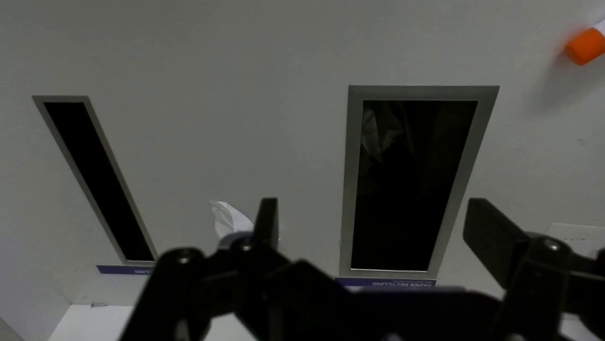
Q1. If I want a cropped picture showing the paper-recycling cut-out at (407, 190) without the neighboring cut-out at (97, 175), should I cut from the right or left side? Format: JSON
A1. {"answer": "left"}

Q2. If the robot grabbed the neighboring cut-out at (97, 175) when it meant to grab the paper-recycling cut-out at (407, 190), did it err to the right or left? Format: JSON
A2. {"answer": "left"}

